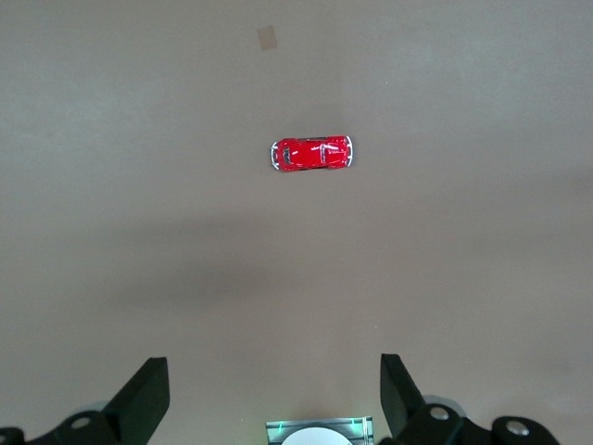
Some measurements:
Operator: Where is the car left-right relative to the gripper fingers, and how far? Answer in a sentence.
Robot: Laterally, the car lies away from the gripper tips by 54 millimeters right.
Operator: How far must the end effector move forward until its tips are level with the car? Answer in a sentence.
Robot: The forward distance from the fingertips along the approach axis to the car is 366 millimeters.
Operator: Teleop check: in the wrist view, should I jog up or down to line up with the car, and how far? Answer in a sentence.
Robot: Looking through the wrist camera, the vertical separation between the gripper's forward line and the car is 137 millimeters up.
